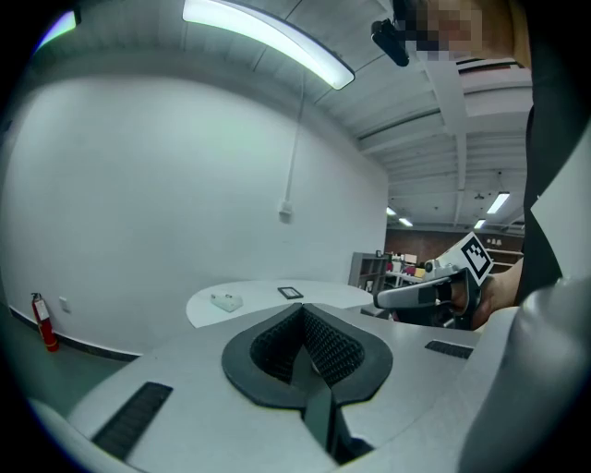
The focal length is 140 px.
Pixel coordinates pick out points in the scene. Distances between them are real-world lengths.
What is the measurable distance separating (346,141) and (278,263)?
1.541m

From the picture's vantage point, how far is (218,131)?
2.358 feet

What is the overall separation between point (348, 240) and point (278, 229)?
0.863m

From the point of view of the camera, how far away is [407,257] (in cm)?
453.1

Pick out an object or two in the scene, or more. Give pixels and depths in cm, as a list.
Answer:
- table (263, 299): 70.2 cm

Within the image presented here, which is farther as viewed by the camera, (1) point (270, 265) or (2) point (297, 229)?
(2) point (297, 229)

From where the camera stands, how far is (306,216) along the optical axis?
115.9 centimetres

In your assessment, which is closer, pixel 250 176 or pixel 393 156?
pixel 250 176

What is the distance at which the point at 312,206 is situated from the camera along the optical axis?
46.87 inches

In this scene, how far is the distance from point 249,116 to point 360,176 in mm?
1371

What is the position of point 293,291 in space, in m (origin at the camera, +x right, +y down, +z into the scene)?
(-0.027, 0.350, 0.851)

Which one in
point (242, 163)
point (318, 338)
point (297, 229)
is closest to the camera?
point (318, 338)

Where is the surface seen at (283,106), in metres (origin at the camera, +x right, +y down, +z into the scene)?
(-0.123, -1.118, 0.939)

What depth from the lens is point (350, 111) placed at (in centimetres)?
114.1

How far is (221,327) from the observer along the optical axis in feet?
0.238

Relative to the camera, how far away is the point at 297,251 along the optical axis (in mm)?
1142

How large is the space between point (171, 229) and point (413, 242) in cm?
670.4

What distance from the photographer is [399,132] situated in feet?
3.642
